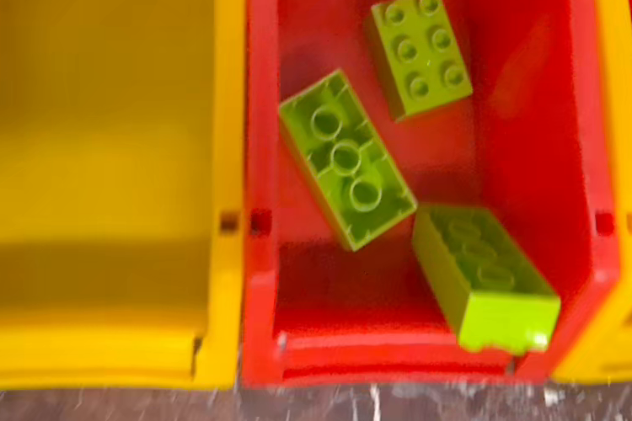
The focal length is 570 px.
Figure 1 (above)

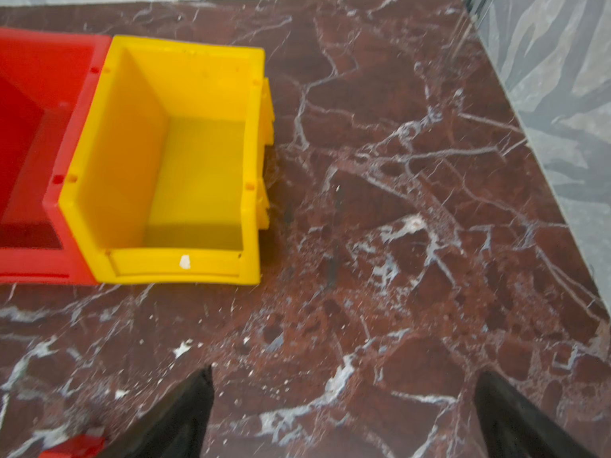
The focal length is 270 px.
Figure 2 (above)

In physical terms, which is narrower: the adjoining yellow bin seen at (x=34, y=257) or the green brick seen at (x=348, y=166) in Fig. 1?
green brick
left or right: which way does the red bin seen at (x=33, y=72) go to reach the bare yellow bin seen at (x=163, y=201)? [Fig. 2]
right
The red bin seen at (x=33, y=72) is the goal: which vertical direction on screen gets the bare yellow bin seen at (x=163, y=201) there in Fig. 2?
up
